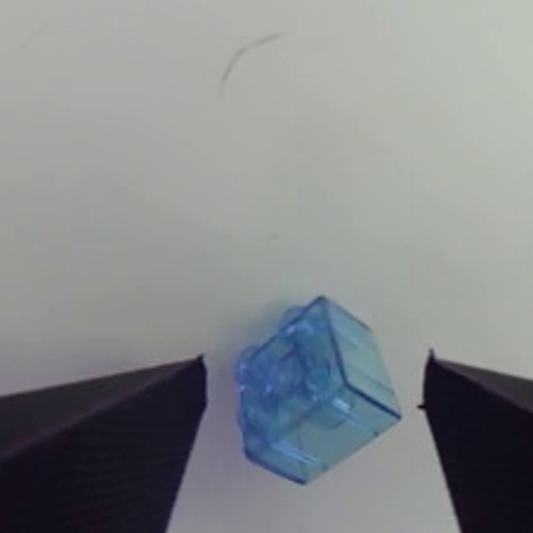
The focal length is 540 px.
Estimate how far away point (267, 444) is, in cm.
12.2
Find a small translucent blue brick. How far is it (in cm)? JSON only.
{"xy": [317, 395], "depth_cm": 12.1}
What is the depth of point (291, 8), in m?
0.135
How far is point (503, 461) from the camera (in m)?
0.083
